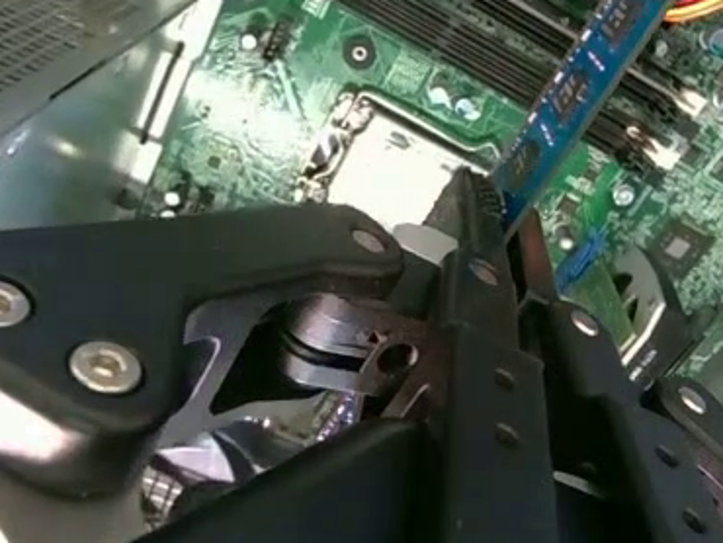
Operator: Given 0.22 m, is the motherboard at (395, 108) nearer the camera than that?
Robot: No.
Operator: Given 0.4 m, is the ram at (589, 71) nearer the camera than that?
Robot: Yes.
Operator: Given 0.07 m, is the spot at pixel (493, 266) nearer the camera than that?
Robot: No.
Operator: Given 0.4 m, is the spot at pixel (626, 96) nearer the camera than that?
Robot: Yes.
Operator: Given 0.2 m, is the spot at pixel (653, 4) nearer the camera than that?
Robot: Yes.
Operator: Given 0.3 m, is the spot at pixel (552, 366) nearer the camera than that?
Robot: Yes.
